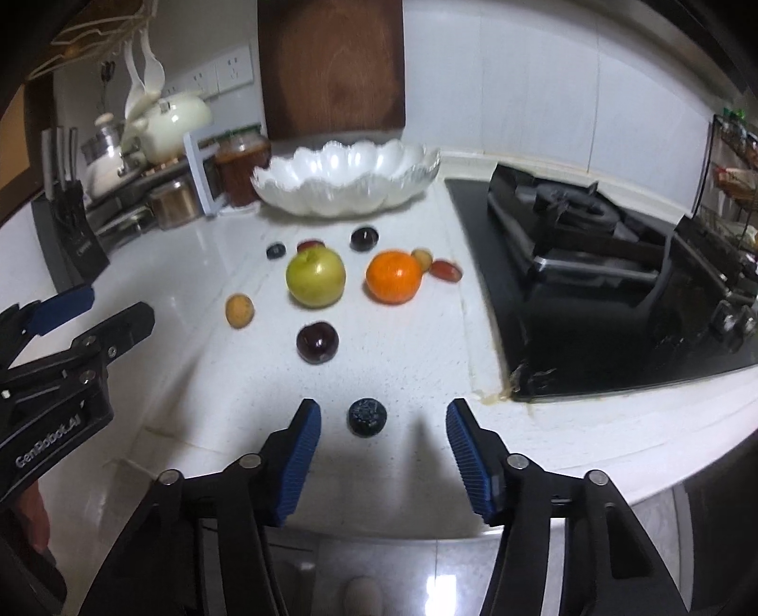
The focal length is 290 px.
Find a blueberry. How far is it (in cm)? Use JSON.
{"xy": [366, 416], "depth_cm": 15.5}
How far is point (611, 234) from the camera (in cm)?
26.7
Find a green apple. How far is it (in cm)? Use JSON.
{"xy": [315, 277], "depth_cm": 21.2}
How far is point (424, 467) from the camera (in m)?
0.143
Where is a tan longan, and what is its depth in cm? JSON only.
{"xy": [239, 311], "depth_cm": 21.9}
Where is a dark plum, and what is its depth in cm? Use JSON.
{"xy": [316, 342], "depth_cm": 18.6}
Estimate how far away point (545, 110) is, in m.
0.392
